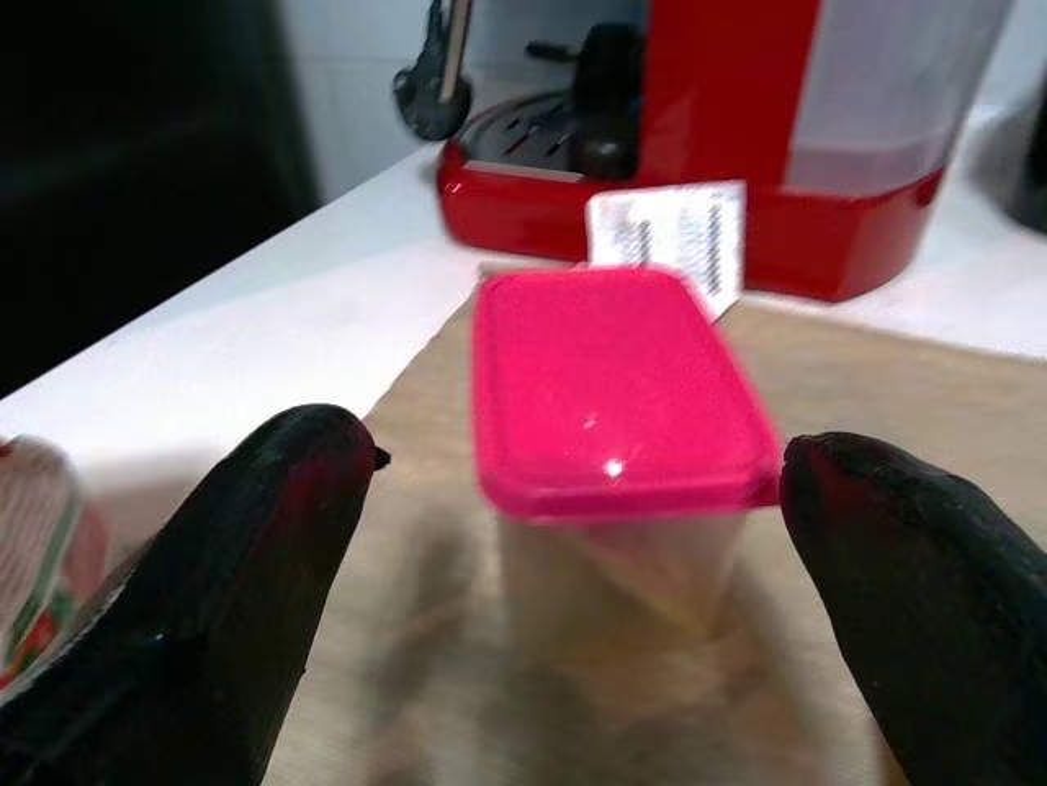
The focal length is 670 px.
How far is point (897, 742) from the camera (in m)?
0.07
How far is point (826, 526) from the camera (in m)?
0.09
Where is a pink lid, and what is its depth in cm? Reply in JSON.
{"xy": [615, 410], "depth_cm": 13.2}
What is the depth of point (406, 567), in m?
0.17
